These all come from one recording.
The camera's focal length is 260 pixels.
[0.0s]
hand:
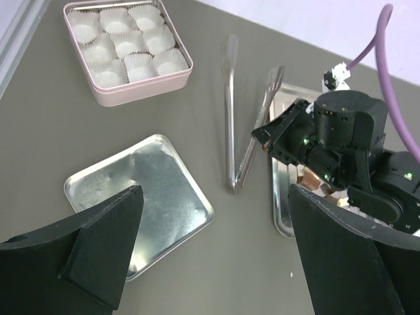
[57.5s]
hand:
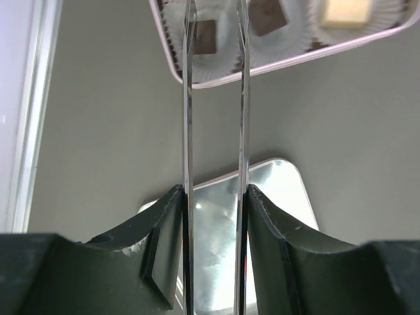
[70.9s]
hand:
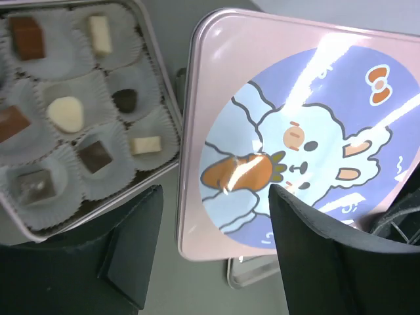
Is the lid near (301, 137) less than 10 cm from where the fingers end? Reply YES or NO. YES
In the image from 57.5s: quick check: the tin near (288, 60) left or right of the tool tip right
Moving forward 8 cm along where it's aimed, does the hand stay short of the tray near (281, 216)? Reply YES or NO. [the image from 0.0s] YES
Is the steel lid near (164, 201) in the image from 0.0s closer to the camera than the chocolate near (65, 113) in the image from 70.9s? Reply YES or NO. NO
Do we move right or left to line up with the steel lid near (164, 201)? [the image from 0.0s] left
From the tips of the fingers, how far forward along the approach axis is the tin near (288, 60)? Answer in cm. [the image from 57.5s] 9.9 cm
